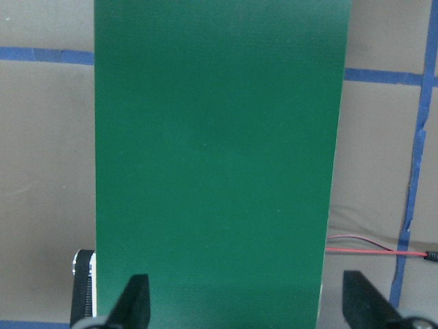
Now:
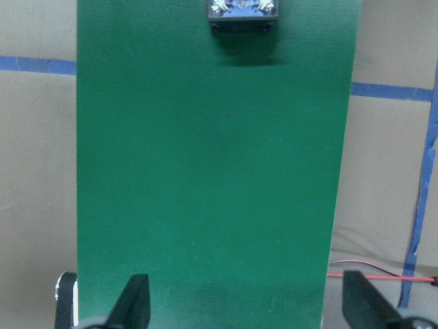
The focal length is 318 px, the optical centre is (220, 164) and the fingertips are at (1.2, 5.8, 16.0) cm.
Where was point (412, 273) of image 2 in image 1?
[406, 248]
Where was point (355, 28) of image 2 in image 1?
[347, 22]
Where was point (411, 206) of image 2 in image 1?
[404, 185]
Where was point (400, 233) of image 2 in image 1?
[394, 211]
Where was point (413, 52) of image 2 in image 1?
[403, 39]
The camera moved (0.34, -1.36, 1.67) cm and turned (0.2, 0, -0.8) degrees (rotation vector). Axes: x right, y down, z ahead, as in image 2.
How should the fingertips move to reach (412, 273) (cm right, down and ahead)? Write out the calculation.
In image 1: (406, 248)
Lens distortion: small
Corrected for the turn = (406, 248) rotated by (-0.2, 0, 0.8) degrees = (405, 252)
Parallax in y = 252 - 273 = -21 px
Pixels from centre = 252 - 164 = 88 px
Depth = (focal length * move down - pixels from centre * move ahead) / parallax = (318 * (-1.36) - 88 * 1.67) / (-21) = (-432.48 - 146.96) / (-21) = -579.44 / (-21) = 27.6 cm
Right of the camera = (x - centre x) * depth / focal length = (412 - 220) * 27.6 / 318 = 16.7 cm
Down from the camera = (y - centre y) * depth / focal length = (273 - 164) * 27.6 / 318 = 9.5 cm
From the fingertips = (right, down, depth) - fingertips = (16.7, 9.5, 27.6) - (1.2, 5.8, 16.0) = (15.5, 3.7, 11.6) cm
Between the fingers? no
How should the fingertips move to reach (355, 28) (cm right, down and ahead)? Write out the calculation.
In image 1: (347, 22)
Lens distortion: small
Corrected for the turn = (347, 22) rotated by (-0.2, 0, 0.8) degrees = (349, 25)
Parallax in x = 349 - 355 = -6 px, too small to triangulate
Depth: about 16.8 cm
Right of the camera = (x - centre x) * depth / focal length = (355 - 220) * 16.8 / 318 = 7.1 cm
Down from the camera = (y - centre y) * depth / focal length = (28 - 164) * 16.8 / 318 = -7.2 cm
From the fingertips = (right, down, depth) - fingertips = (7.1, -7.2, 16.8) - (1.2, 5.8, 16.0) = (5.9, -13.0, 0.8) cm
Between the fingers? no
